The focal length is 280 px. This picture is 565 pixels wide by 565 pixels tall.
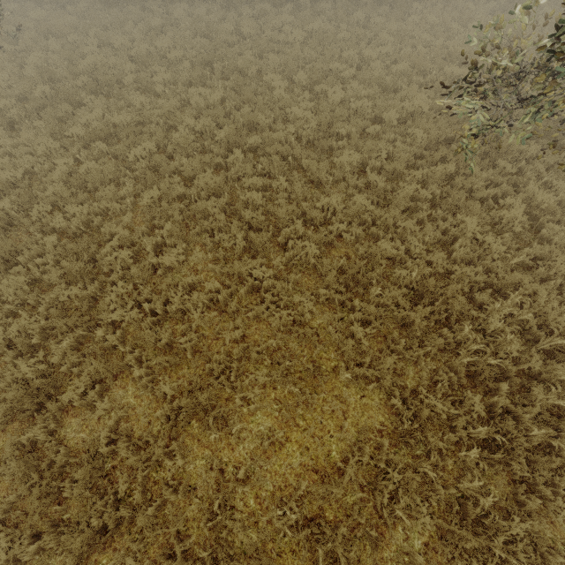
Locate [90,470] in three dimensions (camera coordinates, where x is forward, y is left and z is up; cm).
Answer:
(432, 293, -287)

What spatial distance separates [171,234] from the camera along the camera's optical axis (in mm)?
6941

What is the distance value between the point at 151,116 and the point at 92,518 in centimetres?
1042

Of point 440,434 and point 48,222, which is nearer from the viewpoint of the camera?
point 440,434

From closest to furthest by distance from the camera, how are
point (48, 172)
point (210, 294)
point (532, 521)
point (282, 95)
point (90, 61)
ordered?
1. point (532, 521)
2. point (210, 294)
3. point (48, 172)
4. point (282, 95)
5. point (90, 61)

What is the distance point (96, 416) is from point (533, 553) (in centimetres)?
690

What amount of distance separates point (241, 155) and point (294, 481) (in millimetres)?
7598

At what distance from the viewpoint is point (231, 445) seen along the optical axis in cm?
484

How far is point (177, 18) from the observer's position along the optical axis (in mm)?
13688

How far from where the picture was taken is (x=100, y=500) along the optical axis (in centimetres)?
434

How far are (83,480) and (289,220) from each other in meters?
6.20

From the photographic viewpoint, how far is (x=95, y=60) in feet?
36.4

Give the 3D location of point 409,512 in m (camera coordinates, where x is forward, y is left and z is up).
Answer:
(3.96, -1.77, -3.22)

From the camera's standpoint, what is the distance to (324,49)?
36.0 ft

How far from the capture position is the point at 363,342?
207 inches

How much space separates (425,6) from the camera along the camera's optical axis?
45.2ft

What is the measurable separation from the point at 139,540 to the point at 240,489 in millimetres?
1541

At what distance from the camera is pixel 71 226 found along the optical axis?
6918 millimetres

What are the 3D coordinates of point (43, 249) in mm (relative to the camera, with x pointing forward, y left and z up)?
(6801, 5749, 797)

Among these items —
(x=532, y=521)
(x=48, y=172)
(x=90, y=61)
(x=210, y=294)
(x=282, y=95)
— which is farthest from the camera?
(x=90, y=61)

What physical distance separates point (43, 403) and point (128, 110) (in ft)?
30.5

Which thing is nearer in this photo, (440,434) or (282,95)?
(440,434)

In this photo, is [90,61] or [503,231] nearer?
[503,231]
